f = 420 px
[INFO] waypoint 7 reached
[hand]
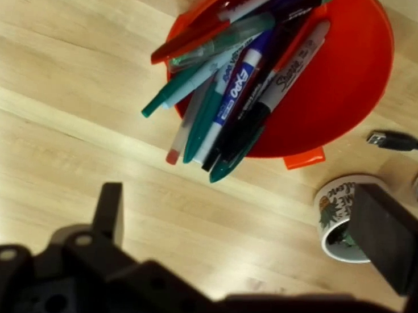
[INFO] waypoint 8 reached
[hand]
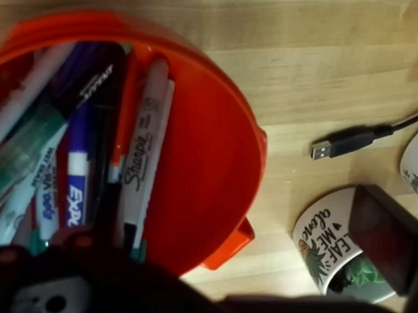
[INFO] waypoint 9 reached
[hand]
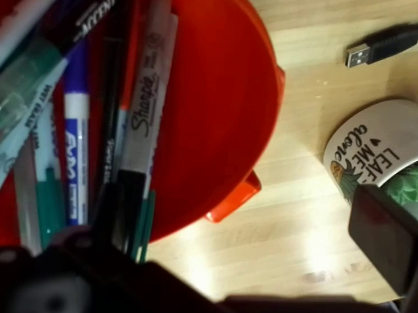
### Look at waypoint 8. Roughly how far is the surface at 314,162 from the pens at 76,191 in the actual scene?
Approx. 17.6 cm.

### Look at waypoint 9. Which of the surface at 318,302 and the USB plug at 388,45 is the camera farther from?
The USB plug at 388,45.

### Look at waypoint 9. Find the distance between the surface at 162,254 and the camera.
Approx. 35.4 cm.

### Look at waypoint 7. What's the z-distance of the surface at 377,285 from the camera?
Approx. 58.6 cm.

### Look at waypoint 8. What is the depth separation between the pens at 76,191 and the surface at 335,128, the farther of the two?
Approx. 9.6 cm.

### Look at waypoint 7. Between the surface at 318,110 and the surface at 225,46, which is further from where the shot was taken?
The surface at 318,110.

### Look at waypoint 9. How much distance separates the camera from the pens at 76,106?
Approx. 16.1 cm.

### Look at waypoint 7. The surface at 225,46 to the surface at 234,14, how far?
Approx. 2.0 cm.

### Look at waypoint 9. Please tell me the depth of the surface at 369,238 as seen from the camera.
Approx. 15.4 cm.

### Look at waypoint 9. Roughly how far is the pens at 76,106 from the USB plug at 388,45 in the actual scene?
Approx. 18.7 cm.

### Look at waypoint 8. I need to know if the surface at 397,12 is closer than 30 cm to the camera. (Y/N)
Y.

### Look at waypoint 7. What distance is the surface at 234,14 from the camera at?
Approx. 26.1 cm.

